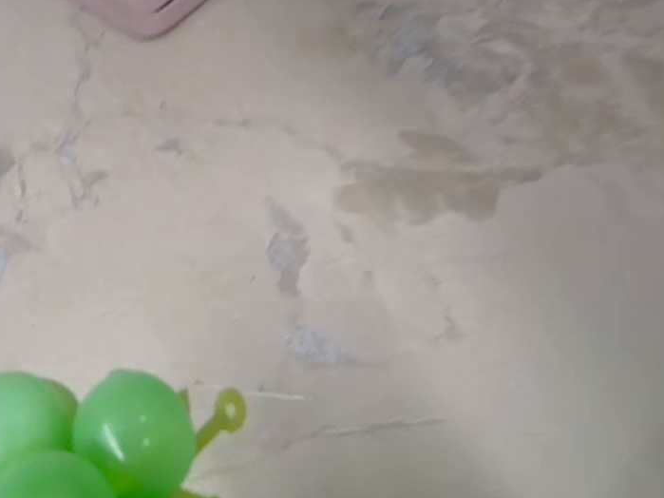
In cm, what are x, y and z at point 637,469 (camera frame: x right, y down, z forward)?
(8.3, 6.1, 22.2)

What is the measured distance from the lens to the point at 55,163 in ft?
0.892

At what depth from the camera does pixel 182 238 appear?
0.255m

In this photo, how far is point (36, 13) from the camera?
0.324 metres

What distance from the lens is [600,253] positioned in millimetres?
261

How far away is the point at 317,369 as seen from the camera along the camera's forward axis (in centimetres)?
23.0

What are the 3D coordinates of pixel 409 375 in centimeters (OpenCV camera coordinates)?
(2.2, 4.0, 23.2)

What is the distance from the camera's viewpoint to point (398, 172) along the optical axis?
0.276 m

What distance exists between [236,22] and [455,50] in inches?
3.99

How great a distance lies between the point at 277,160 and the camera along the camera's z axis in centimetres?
27.7

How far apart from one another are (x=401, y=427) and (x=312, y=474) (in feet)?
0.106

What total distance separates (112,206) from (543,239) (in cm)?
16.4

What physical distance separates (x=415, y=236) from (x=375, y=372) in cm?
5.5

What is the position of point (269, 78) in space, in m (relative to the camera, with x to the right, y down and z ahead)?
(-0.031, -0.073, 0.302)

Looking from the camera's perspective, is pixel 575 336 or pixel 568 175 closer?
pixel 575 336

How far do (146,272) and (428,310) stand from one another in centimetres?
10.4

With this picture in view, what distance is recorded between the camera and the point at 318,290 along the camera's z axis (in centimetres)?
24.6

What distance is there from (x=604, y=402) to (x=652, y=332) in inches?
1.16

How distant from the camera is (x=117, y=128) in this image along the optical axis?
284 mm
